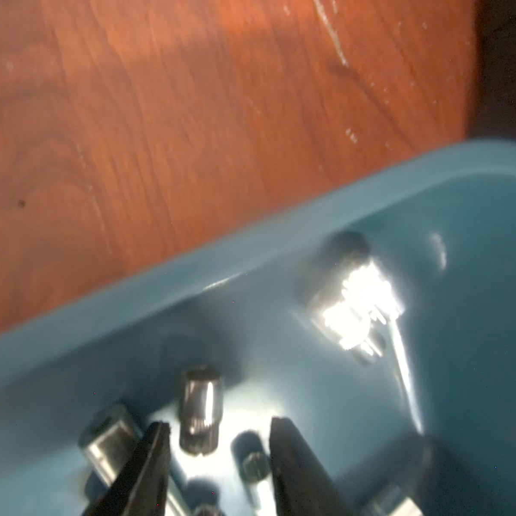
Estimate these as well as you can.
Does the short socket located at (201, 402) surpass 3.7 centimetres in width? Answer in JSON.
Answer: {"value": false}
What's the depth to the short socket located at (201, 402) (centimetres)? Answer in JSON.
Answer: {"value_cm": 10}
